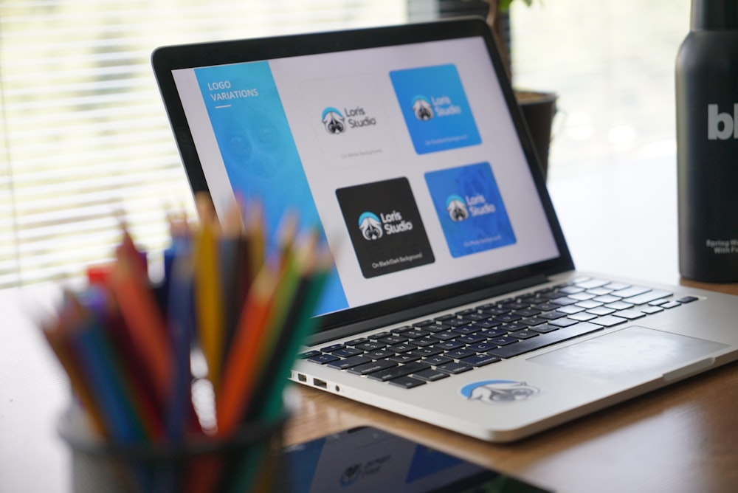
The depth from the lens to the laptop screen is 100.7 centimeters.
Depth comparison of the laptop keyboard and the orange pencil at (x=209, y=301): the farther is the laptop keyboard.
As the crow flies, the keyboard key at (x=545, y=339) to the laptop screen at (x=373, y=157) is 22.2 centimeters.
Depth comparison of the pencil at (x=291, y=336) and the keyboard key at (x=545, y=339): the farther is the keyboard key.
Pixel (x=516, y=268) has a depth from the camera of 103.5 centimeters.
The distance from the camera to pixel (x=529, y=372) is 80.3 centimeters.
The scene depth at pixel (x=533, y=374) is 79.8 centimeters.
